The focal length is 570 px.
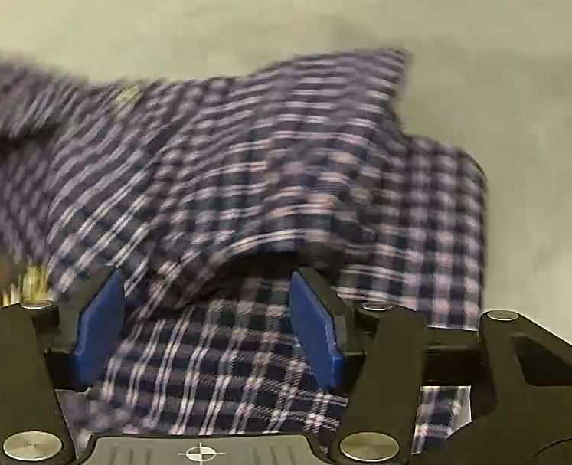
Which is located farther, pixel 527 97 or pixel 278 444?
pixel 527 97

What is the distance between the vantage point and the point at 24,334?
0.272 ft

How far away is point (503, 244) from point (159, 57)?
34.0cm

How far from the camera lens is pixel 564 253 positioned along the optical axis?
261 millimetres

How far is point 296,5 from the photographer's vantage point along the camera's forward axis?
1.629ft

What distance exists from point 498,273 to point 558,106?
0.474 feet

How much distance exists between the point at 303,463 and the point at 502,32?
428 millimetres

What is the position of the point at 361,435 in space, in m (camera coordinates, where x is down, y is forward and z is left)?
(0.025, 0.066, -0.009)

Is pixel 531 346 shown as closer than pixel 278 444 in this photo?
No

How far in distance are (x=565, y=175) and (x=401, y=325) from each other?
0.248 metres

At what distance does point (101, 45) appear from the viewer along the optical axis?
52.6 centimetres

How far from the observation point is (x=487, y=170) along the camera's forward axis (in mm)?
312

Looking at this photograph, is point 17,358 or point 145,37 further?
point 145,37

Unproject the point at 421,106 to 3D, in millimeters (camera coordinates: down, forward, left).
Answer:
(-82, 366, -91)

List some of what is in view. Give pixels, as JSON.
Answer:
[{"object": "purple-and-white checked shirt", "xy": [272, 159]}]

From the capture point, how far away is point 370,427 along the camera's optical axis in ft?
0.220

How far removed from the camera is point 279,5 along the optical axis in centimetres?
50.4

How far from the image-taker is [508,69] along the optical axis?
37.4cm
